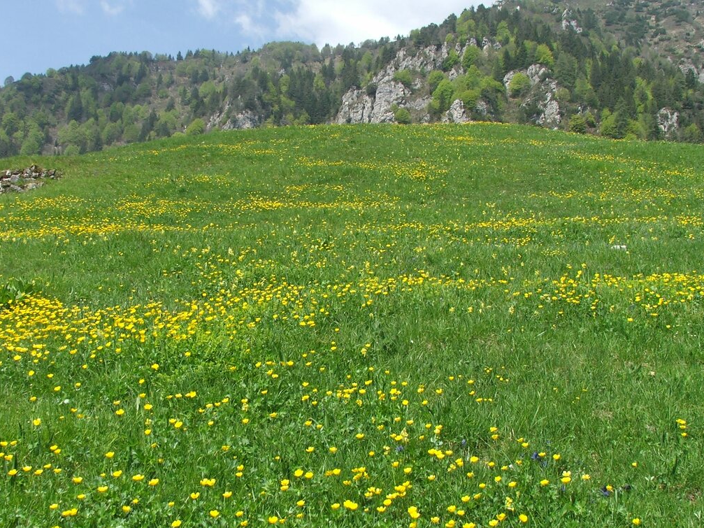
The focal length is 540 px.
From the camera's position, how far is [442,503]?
4.02 meters

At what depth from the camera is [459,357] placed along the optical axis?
6633 mm

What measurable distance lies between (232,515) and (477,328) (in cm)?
450

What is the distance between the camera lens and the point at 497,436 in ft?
15.8

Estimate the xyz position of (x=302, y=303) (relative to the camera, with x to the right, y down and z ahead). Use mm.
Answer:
(-776, 615, 8478)

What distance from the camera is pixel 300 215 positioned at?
1776 centimetres

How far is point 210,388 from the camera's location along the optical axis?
584cm

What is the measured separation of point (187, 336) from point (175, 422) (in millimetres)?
2102

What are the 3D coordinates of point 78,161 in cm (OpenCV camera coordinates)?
(-1350, -508, 2698)

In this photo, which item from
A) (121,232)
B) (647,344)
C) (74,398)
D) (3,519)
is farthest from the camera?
(121,232)

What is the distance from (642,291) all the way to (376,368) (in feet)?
15.6

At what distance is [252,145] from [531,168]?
15.8 meters

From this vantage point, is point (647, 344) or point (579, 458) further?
point (647, 344)

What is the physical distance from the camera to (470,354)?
21.8 ft

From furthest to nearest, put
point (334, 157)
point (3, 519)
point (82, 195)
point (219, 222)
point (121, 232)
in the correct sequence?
point (334, 157) → point (82, 195) → point (219, 222) → point (121, 232) → point (3, 519)

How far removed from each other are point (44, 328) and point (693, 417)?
26.5 feet

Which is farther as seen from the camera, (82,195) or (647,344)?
(82,195)

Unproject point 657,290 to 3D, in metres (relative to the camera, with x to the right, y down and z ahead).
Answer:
(4.84, 0.42, 8.39)

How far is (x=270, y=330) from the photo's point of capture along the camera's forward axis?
7.30 m

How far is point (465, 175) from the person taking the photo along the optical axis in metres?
23.4

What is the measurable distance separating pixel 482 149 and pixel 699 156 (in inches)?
417

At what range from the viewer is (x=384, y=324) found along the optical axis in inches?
301

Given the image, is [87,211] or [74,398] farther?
[87,211]
